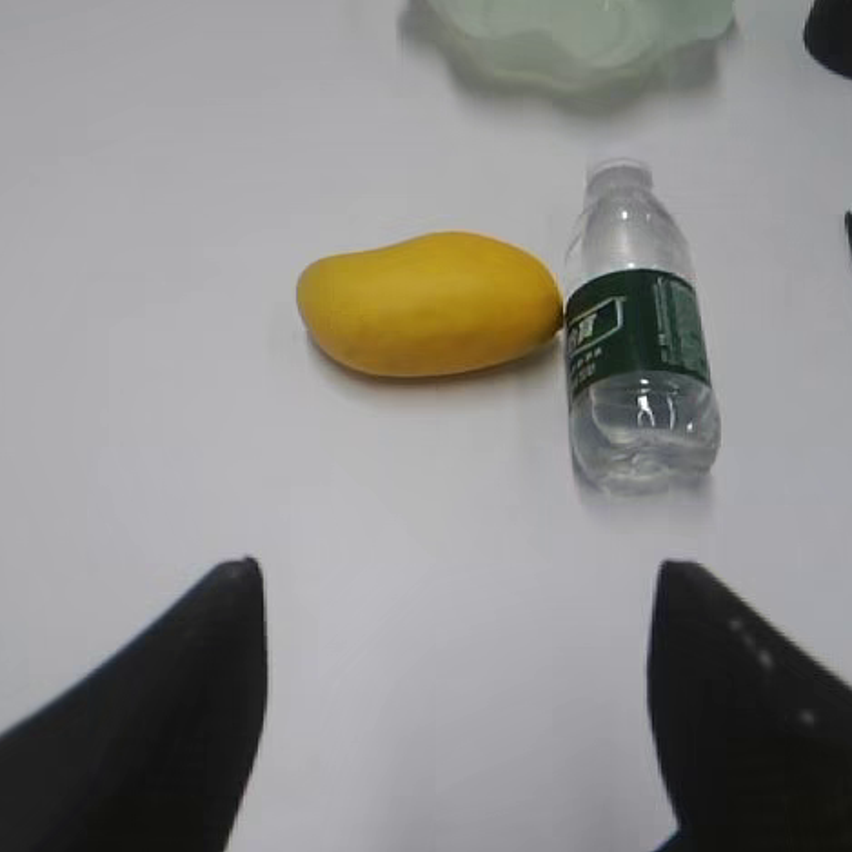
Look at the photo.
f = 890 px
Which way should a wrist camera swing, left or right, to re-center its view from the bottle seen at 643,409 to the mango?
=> Left
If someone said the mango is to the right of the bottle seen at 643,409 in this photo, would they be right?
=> No
